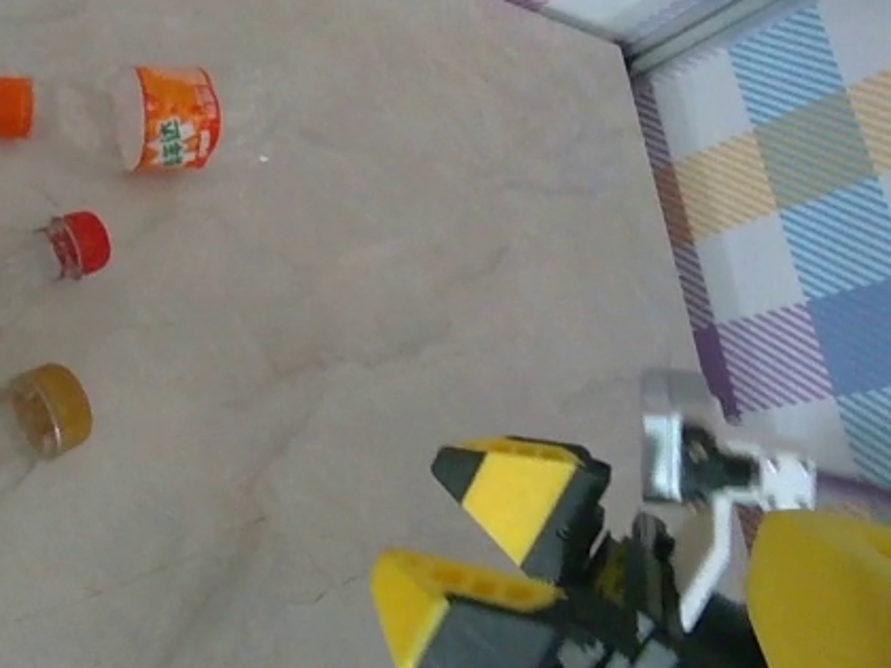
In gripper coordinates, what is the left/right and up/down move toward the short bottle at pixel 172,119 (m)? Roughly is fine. left 0.08, down 0.06
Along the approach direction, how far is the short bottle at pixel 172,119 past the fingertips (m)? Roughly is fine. 0.35
